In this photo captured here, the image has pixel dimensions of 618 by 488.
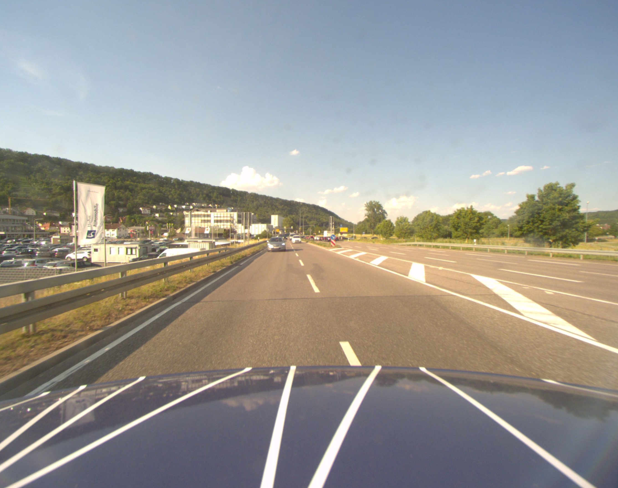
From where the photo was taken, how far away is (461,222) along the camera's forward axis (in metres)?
51.6

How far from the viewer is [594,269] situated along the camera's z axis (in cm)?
1162

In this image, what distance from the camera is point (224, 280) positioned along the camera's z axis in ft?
30.3

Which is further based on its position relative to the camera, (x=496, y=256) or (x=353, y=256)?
(x=496, y=256)

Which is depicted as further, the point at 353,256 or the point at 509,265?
the point at 353,256

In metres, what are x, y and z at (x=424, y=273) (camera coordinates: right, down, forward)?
(4.00, 1.03, 9.11)

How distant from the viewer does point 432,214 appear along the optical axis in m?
64.6

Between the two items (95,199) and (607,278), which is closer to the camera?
(607,278)

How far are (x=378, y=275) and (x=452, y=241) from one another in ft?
113

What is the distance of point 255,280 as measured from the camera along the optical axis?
9.09 m

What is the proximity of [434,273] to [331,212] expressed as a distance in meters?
21.8

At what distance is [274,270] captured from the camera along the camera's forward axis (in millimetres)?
11512

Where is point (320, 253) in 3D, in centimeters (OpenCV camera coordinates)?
(68, 66, 1726)

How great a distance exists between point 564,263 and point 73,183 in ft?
92.2

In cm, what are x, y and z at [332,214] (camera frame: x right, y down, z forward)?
(259, -350, 3024)

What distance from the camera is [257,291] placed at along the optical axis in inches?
292

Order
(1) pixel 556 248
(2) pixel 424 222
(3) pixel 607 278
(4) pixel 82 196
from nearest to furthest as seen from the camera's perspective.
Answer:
1. (3) pixel 607 278
2. (4) pixel 82 196
3. (1) pixel 556 248
4. (2) pixel 424 222

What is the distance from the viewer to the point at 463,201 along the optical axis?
5199cm

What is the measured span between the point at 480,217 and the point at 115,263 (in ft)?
207

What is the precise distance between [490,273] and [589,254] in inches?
639

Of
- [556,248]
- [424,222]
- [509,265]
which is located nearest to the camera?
[509,265]

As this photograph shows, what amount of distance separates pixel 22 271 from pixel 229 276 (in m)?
21.1

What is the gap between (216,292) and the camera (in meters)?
7.26
